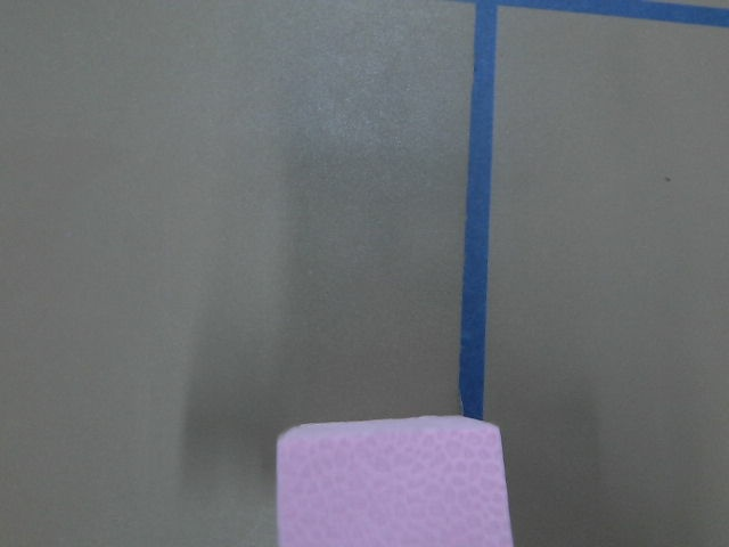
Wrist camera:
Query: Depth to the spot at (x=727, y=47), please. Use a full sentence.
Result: Measured from the camera, the spot at (x=727, y=47) is 24.1 centimeters away.
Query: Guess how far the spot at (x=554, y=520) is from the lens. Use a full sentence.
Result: Relative to the camera, the spot at (x=554, y=520) sits at a depth of 19.8 centimeters.
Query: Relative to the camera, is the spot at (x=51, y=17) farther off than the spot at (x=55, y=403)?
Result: yes
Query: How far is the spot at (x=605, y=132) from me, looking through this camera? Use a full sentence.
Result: The spot at (x=605, y=132) has a depth from the camera of 23.0 centimeters.
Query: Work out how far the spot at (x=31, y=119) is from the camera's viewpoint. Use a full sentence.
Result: The image puts the spot at (x=31, y=119) at a depth of 22.0 centimeters.
